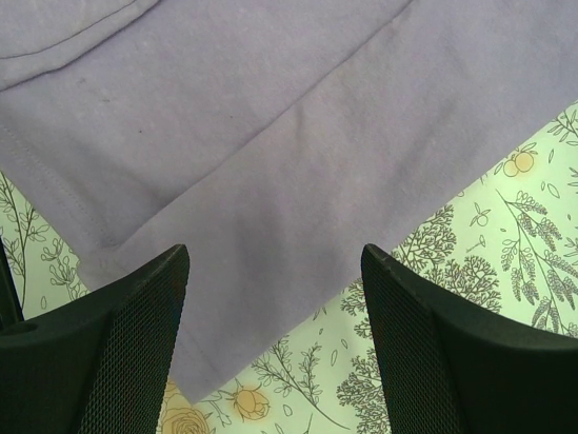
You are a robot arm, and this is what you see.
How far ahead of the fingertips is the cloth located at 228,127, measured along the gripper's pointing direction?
84 millimetres.
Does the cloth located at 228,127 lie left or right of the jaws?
Left.
